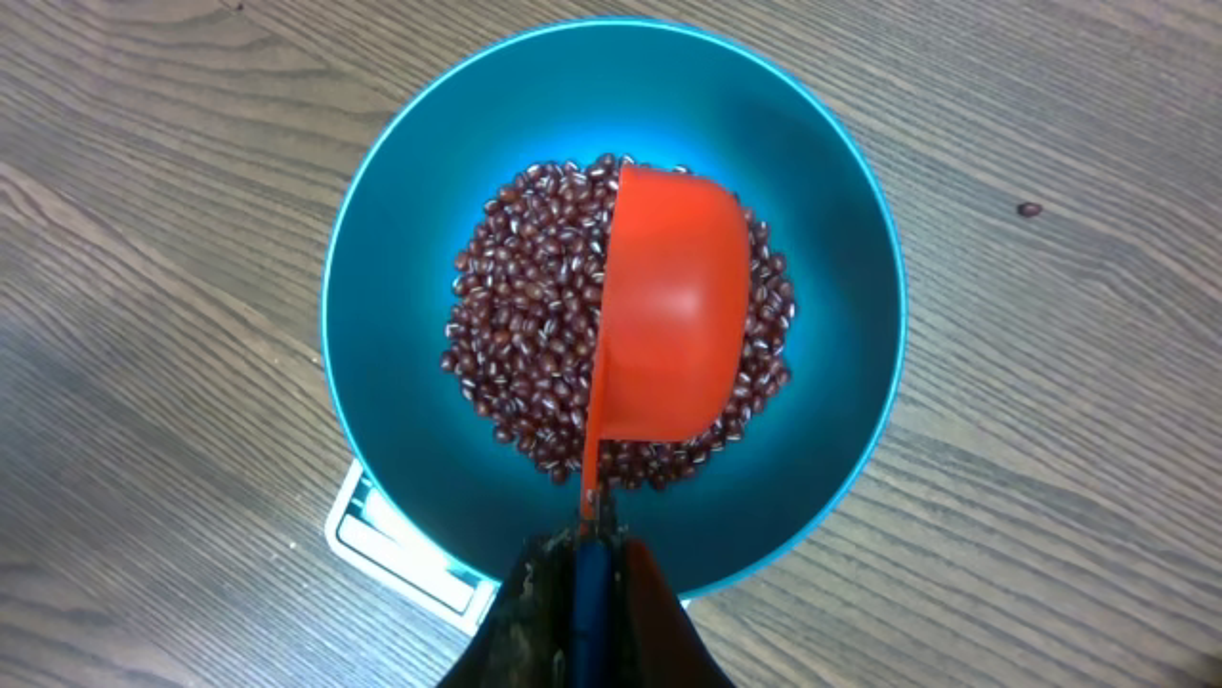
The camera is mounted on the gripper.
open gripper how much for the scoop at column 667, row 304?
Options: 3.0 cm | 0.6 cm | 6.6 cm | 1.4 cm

3.0 cm

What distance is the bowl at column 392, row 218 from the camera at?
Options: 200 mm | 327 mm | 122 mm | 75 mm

200 mm

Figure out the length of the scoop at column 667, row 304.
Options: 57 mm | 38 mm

57 mm

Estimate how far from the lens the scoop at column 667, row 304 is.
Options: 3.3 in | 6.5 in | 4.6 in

4.6 in

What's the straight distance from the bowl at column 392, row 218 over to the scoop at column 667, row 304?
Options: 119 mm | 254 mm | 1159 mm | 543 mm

119 mm

